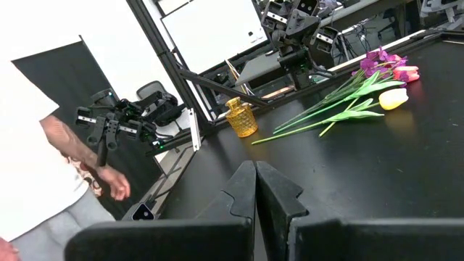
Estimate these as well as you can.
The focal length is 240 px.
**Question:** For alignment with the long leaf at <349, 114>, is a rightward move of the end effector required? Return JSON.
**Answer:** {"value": true}

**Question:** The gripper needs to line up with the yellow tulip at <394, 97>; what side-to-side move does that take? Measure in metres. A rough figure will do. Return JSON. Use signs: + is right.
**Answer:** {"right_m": 0.28}

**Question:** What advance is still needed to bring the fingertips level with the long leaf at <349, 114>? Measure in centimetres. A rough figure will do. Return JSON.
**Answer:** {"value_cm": 36}

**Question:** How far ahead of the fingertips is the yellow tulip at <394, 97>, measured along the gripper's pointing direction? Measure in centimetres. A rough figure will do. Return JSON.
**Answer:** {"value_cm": 32}

